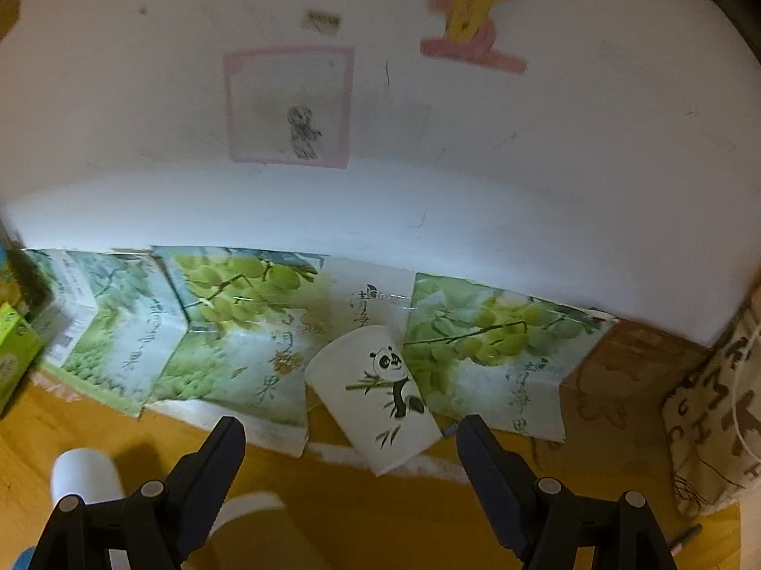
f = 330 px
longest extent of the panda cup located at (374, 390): 0.090 m
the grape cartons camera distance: 0.296 m
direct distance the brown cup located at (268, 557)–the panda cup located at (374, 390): 0.115 m
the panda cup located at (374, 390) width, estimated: 0.056 m
